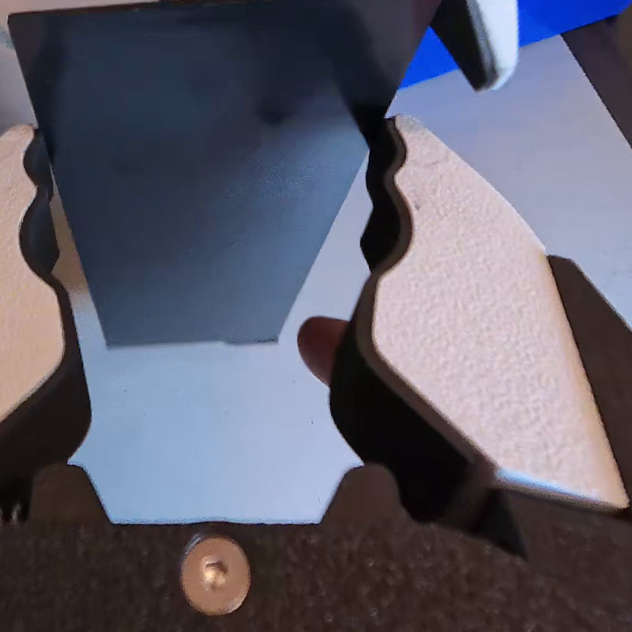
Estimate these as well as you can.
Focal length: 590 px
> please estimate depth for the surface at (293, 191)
The surface at (293, 191) sits about 146 mm away.
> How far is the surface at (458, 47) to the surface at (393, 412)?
Somewhere around 68 mm.
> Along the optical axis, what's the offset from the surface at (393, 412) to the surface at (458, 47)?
Approximately 28 mm.
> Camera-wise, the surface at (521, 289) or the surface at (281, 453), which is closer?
The closer one is the surface at (521, 289).
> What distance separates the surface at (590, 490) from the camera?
Around 71 mm.
